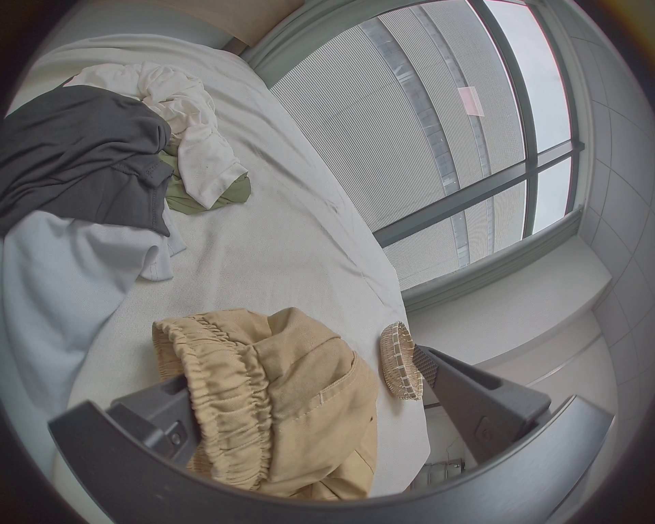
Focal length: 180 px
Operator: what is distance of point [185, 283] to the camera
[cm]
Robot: Approximately 15.9 centimeters.
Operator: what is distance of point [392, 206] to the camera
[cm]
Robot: Approximately 131.2 centimeters.
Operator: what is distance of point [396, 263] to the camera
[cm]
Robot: Approximately 155.9 centimeters.
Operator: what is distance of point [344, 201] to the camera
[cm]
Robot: Approximately 94.0 centimeters.
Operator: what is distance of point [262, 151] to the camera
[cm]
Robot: Approximately 38.2 centimeters.
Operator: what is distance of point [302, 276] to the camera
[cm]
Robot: Approximately 34.5 centimeters.
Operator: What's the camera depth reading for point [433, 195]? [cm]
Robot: 122.6 centimeters.
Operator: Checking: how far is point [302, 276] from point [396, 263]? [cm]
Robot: About 139.4 centimeters apart.
